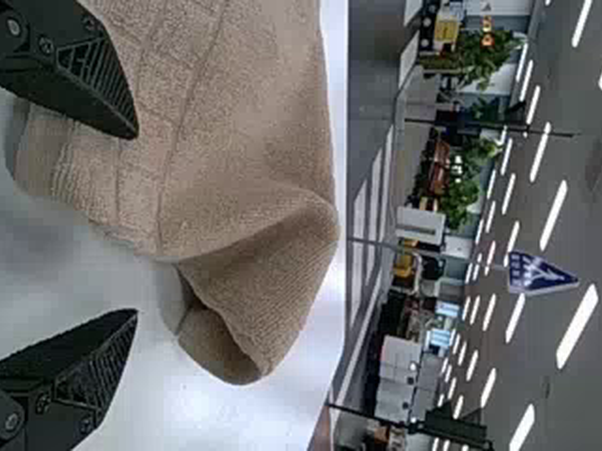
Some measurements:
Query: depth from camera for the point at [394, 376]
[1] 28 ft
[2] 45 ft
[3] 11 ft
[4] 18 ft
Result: 1
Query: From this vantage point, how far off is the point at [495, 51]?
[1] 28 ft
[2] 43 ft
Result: 1
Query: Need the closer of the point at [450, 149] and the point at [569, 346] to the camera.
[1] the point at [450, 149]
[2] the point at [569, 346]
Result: 2
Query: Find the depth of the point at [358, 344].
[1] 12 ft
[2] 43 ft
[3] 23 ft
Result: 3
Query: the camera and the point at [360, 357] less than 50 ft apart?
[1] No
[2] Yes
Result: 2
